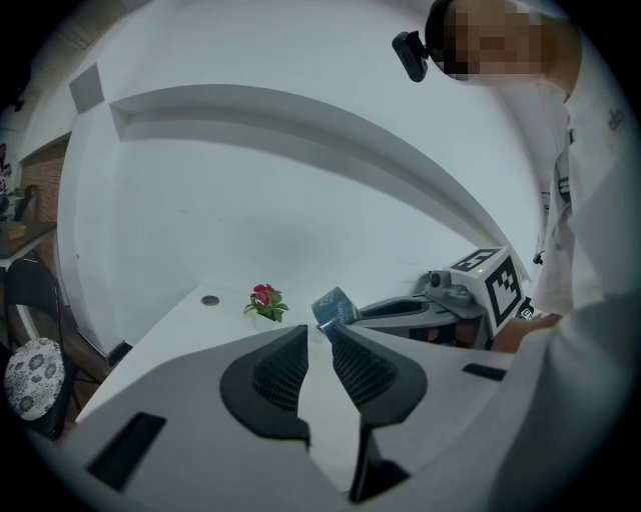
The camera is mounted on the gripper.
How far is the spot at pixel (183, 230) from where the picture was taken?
Estimated at 46.5 centimeters.
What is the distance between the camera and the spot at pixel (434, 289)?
I'd estimate 15.7 centimeters.
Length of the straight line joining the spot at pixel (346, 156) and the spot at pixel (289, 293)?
59.0 centimeters
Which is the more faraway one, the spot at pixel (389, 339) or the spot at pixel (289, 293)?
The spot at pixel (289, 293) is farther.
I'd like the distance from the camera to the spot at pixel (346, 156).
Estimated at 51.1 centimeters.
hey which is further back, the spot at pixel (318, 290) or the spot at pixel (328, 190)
The spot at pixel (318, 290) is deeper.
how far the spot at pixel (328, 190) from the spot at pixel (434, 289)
Straight line: 48.4 centimeters.
